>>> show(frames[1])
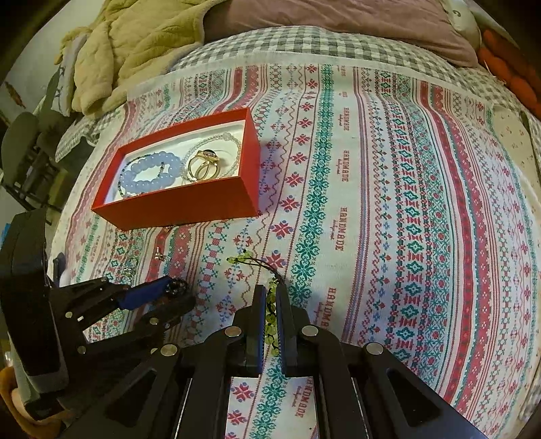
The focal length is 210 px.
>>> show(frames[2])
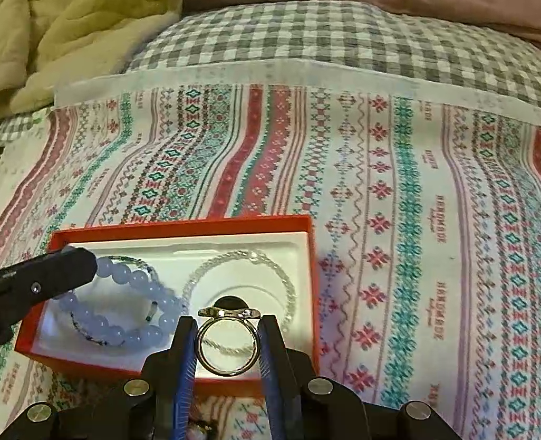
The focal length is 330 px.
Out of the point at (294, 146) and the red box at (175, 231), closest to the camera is the red box at (175, 231).
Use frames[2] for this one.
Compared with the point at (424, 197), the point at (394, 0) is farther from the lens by 18.0 centimetres.
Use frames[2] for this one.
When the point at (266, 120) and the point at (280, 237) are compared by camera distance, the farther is the point at (266, 120).
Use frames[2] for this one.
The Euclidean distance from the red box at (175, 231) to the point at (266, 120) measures 18.1 centimetres.
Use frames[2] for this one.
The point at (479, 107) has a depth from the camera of 26.8 centimetres.
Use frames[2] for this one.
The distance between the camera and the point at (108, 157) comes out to 32.5 centimetres.
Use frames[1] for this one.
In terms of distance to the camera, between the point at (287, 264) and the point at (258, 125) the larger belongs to the point at (258, 125).
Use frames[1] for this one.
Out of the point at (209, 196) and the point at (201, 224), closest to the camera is the point at (209, 196).
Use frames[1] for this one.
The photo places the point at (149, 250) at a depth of 20.0 centimetres.
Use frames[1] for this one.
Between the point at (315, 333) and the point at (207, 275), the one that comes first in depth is the point at (315, 333).
